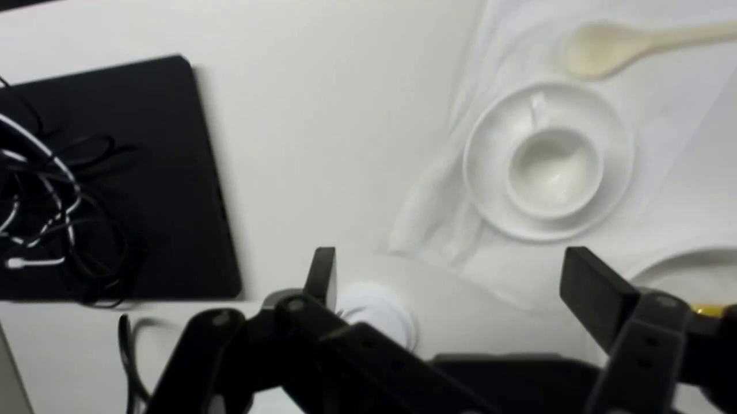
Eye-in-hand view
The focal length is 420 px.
What's the length of the vector from point (95, 154) to point (306, 47) (inches)?

9.7

How far does point (95, 154) lie from the point of view of this shot (inches)?

16.6

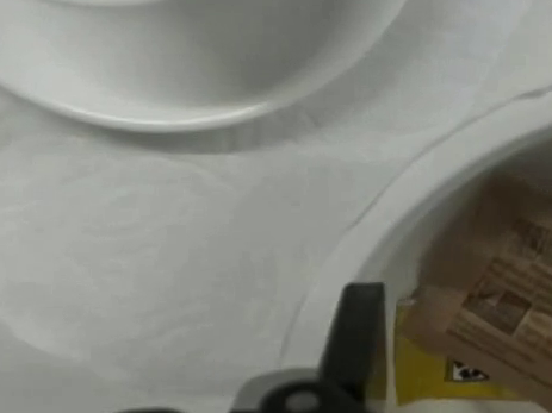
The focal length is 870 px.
What's the length of the vector from point (376, 95) to point (43, 47) (inches)?

2.8

How far does the crinkled napkin at (47, 268) lie from the point of view of this shot (inches)?

8.9

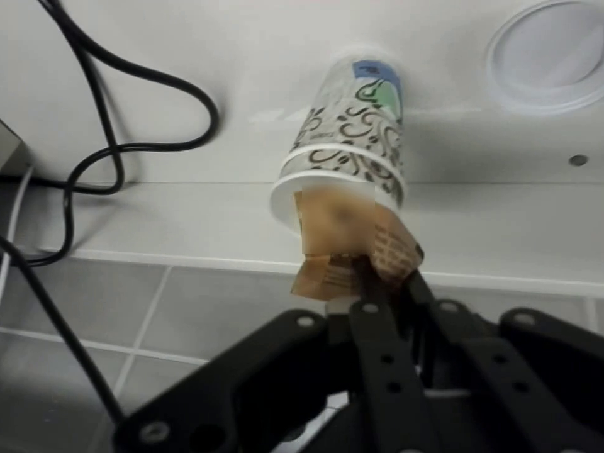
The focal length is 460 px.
What's the length of the vector from point (457, 326) to the brown sachets at (337, 219) (inches)?

2.1

How far does the brown sachets at (337, 219) lie from the point of view of this shot (inches)?

6.1

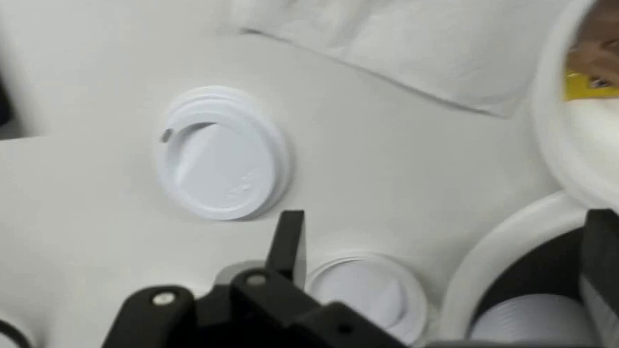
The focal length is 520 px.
What's the length of the vector from point (111, 205) to point (376, 123) (inches)?

7.7

How far does point (612, 159) lie from the point of view of this shot (inches)?

11.1

